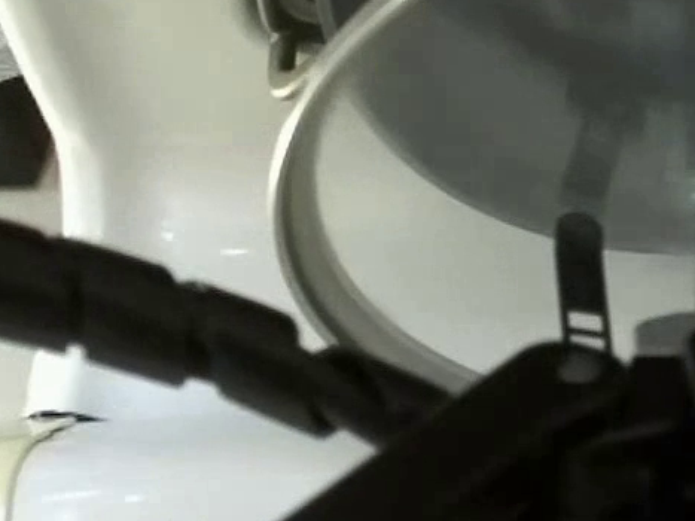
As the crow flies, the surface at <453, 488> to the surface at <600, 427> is 0.8 inches.
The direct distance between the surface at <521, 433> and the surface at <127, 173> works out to 12.9 inches.
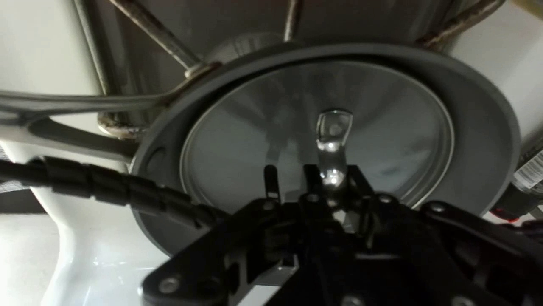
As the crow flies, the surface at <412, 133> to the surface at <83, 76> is 8.0 inches.
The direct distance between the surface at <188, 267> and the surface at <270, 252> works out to 1.6 inches.
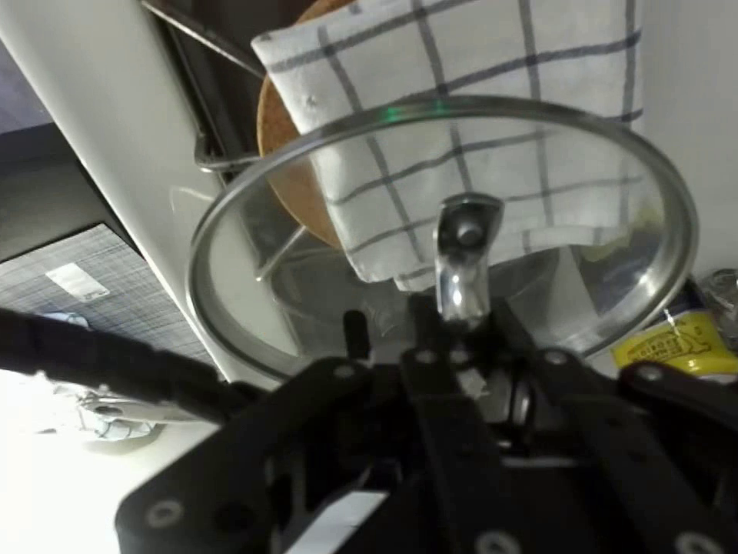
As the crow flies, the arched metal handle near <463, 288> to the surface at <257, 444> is 3.0 inches.
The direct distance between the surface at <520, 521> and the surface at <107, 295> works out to 28.5 inches.
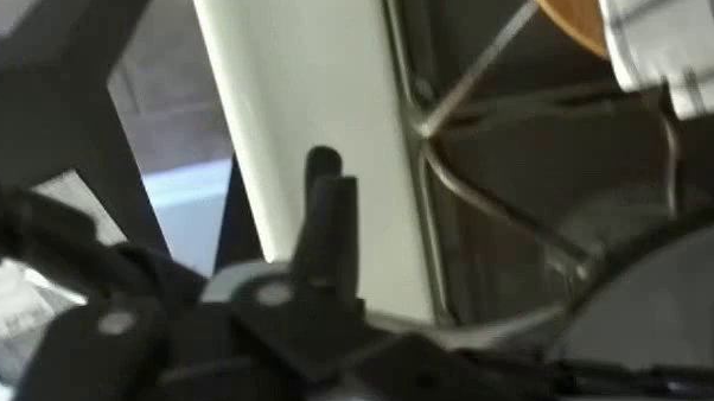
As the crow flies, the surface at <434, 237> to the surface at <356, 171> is 2.1 inches.
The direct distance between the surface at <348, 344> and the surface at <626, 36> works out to 8.9 inches.
